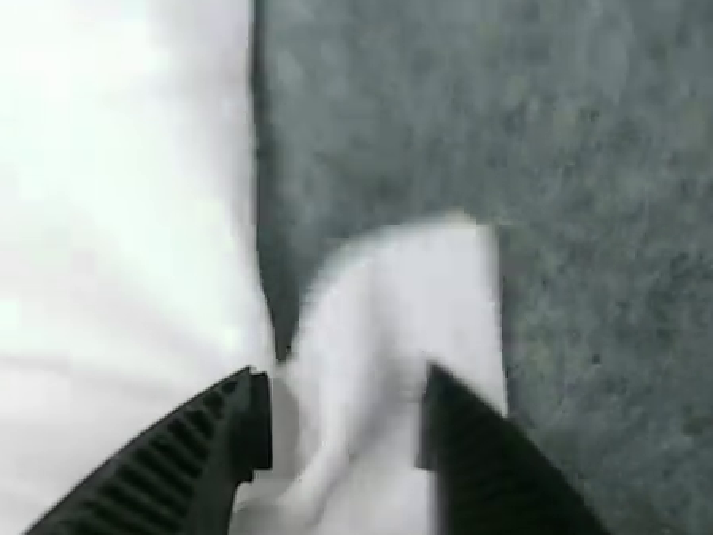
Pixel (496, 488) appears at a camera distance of 100 mm.
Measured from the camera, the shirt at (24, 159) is 126 mm away.
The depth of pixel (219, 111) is 126 mm.
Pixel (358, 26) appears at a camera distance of 125 mm.
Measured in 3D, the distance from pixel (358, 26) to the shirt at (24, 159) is 63 mm.
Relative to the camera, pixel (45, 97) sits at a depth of 123 mm.
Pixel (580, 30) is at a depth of 128 mm.
